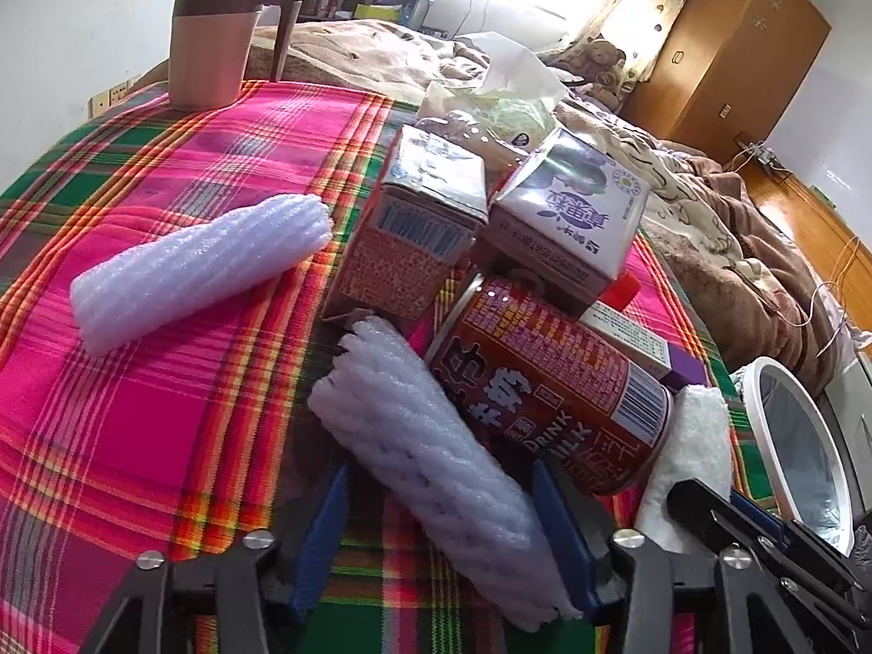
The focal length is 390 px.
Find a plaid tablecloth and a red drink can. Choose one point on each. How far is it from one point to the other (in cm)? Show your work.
Plaid tablecloth: at (133, 424), depth ~ 9.8 cm
Red drink can: at (552, 386), depth ~ 11.5 cm
Gap in the image plane ~ 13.7 cm
Depth gap = 11.5 - 9.8 = 1.7 cm
Straight-line distance = sqrt(gap in the image plane**2 + depth gap**2) = sqrt(13.7**2 + 1.7**2) = 13.8 cm
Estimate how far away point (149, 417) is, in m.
0.10
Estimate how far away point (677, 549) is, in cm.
11.8
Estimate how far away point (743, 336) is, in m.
0.58
